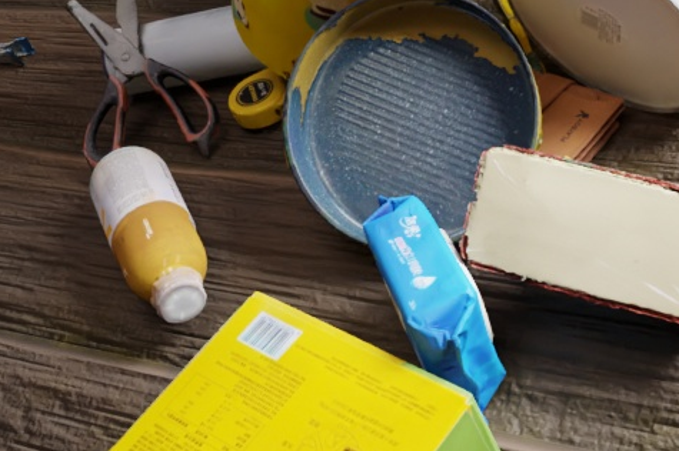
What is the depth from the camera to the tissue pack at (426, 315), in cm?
87.9
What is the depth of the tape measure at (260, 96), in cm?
117.3
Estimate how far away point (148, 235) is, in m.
1.018
